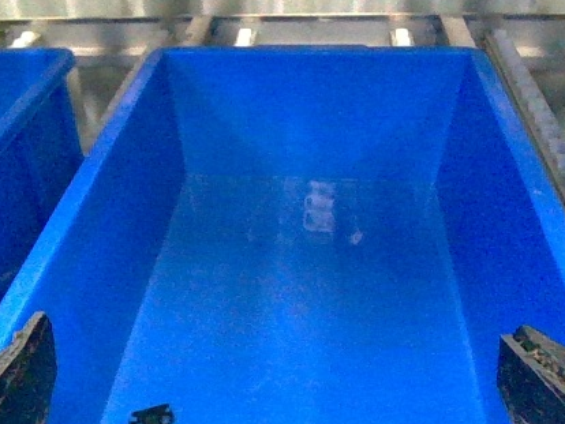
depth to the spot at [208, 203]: 67.3 centimeters.
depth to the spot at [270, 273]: 58.0 centimeters.
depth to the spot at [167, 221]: 63.0 centimeters.
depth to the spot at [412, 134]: 66.8 centimeters.
